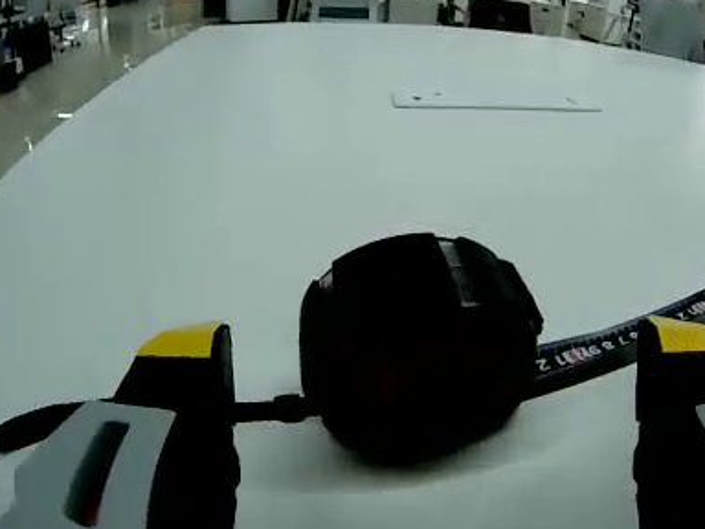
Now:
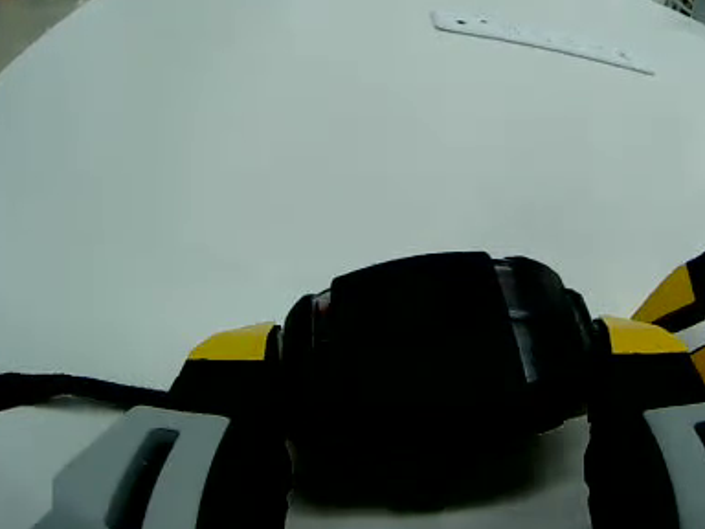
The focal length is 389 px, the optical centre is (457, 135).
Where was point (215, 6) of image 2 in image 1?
[200, 108]
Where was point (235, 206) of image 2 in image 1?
[249, 269]
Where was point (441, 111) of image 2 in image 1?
[411, 174]
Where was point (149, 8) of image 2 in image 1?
[140, 113]
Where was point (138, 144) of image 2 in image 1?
[154, 228]
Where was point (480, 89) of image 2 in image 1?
[443, 152]
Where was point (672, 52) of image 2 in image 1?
[621, 87]
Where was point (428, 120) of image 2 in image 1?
[401, 183]
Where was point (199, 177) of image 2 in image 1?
[213, 249]
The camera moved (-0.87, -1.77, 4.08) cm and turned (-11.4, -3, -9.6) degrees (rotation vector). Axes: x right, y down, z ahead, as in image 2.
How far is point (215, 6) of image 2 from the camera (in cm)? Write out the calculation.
Same point in image 1: (200, 108)
Lens distortion: too large to triangulate
Depth ≈ 32.3 cm
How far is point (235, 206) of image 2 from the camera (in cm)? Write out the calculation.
Same point in image 1: (249, 269)
Lens distortion: too large to triangulate
Depth ≈ 16.7 cm
